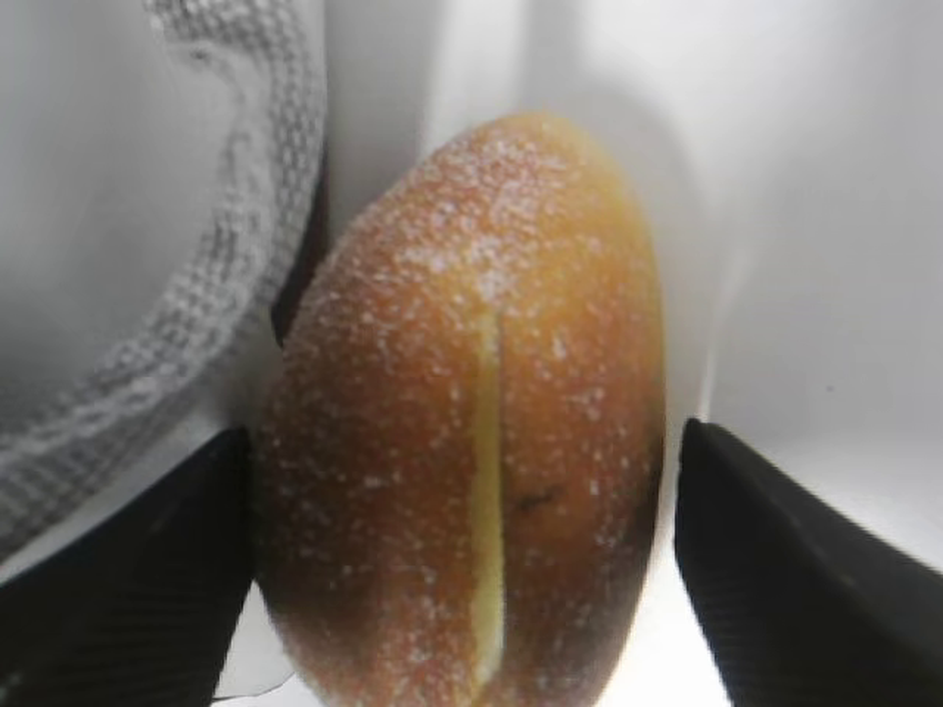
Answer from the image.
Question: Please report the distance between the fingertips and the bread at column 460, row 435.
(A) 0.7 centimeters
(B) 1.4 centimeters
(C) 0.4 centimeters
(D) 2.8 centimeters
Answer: D

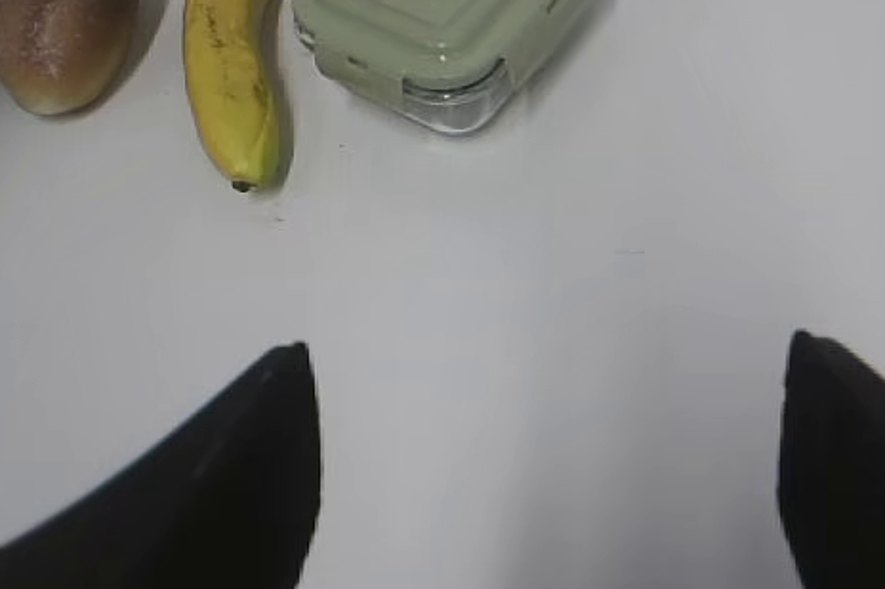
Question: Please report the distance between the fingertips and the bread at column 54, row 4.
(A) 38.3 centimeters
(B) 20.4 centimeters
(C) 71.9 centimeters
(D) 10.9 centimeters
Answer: A

